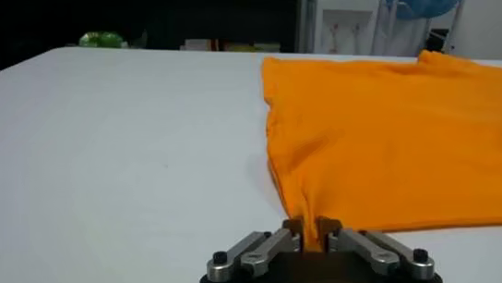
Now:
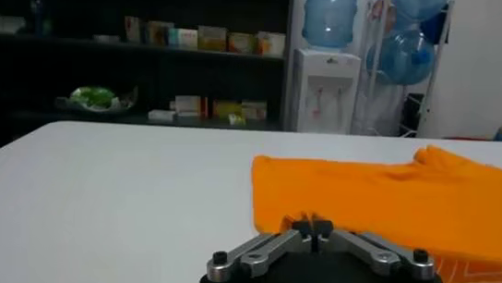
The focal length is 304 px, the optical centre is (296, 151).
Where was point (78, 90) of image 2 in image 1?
[86, 35]
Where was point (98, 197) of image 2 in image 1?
[106, 109]
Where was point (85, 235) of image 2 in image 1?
[94, 139]
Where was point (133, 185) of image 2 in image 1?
[142, 98]
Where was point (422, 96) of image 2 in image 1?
[446, 31]
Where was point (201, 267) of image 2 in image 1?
[216, 165]
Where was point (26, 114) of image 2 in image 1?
hidden
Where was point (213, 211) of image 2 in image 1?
[227, 119]
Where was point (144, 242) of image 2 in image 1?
[155, 145]
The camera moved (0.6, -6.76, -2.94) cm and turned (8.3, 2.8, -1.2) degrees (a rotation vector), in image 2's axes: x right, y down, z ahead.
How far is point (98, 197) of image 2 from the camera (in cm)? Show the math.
Match in image 1: (106, 109)
Lens distortion: small
Corrected for the turn = (106, 109) rotated by (-8.3, -2.8, 1.2) degrees = (87, 148)
Shift in y = 148 − 197 = -49 px
Pixels from centre = 148 − 151 = -3 px
Depth = (focal length × move down − pixels from centre × move ahead) ÷ shift = (304 × (-6.76) − (-3) × (-2.94)) ÷ (-49) = (-2055.04 − 8.82) ÷ (-49) = -2063.86 ÷ (-49) = 42.1 cm
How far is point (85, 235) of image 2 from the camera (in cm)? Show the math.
Match in image 1: (94, 139)
Lens distortion: small
Corrected for the turn = (94, 139) rotated by (-8.3, -2.8, 1.2) degrees = (71, 179)
Shift in y = 179 − 235 = -56 px
Pixels from centre = 179 − 151 = 28 px
Depth = (focal length × move down − pixels from centre × move ahead) ÷ shift = (304 × (-6.76) − 28 × (-2.94)) ÷ (-56) = (-2055.04 − (-82.32)) ÷ (-56) = -1972.72 ÷ (-56) = 35.2 cm
